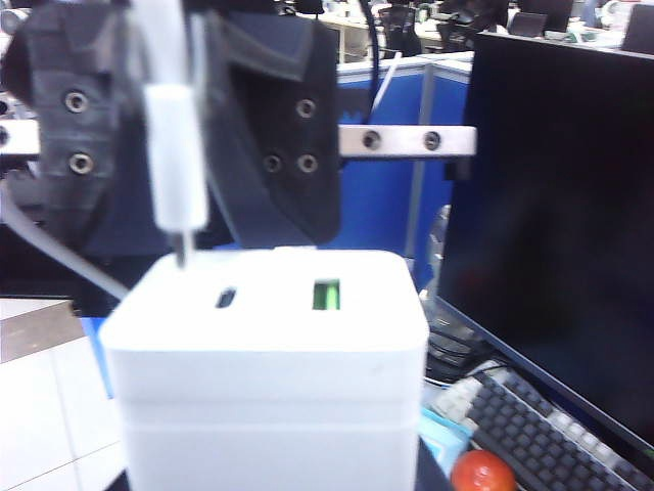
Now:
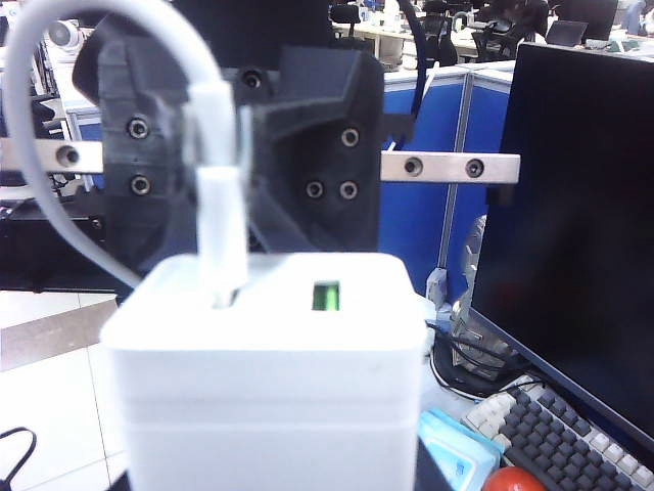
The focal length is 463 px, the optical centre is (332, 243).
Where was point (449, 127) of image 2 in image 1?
[410, 119]
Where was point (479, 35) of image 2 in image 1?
[443, 26]
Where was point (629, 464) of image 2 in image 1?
[589, 442]
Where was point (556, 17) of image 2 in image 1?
[518, 10]
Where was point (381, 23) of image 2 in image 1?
[347, 13]
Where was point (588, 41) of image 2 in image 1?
[547, 33]
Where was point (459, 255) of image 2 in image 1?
[424, 245]
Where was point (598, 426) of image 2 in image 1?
[560, 406]
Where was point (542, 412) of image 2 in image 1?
[506, 395]
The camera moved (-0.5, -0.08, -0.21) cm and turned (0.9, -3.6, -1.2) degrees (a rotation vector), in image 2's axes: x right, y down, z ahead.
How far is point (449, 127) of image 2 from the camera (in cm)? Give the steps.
Match in image 1: (410, 119)
Lens distortion: small
With the camera's turn undone = (410, 119) rotated by (-0.9, 3.6, 1.2) degrees = (442, 127)
Shift in x = 442 - 449 = -7 px, too small to triangulate
Depth by eye ~ 82.1 cm
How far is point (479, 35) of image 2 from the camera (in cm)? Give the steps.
Match in image 1: (443, 26)
Lens distortion: small
With the camera's turn undone = (443, 26) rotated by (-0.9, 3.6, 1.2) degrees = (478, 34)
Shift in x = 478 - 479 = -1 px, too small to triangulate
Depth by eye ~ 266.4 cm
